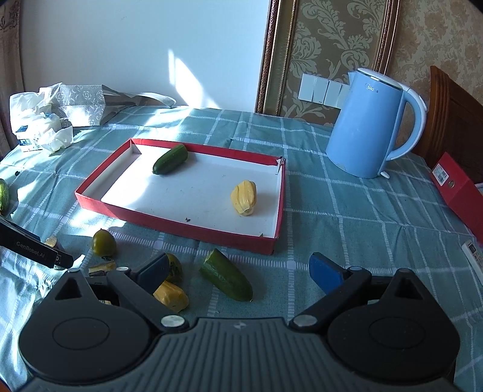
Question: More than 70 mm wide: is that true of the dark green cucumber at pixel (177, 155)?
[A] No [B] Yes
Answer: A

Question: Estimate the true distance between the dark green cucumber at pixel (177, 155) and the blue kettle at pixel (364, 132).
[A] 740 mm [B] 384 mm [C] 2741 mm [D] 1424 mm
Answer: B

